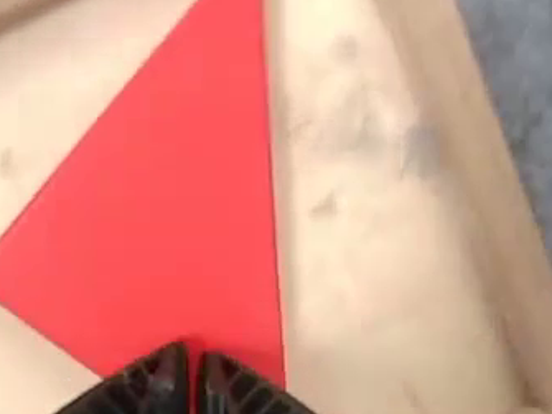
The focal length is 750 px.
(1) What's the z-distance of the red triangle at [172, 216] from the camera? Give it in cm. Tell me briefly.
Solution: Depth: 12.2 centimetres.
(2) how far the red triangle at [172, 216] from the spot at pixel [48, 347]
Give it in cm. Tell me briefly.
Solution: About 3.1 centimetres, straight-line.
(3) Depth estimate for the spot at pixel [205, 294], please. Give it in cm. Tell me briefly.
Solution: 12.5 centimetres from the camera.
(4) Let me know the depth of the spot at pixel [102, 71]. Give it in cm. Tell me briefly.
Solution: Around 11.7 centimetres.
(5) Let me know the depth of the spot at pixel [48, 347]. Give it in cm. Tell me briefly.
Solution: Maybe 12.4 centimetres.
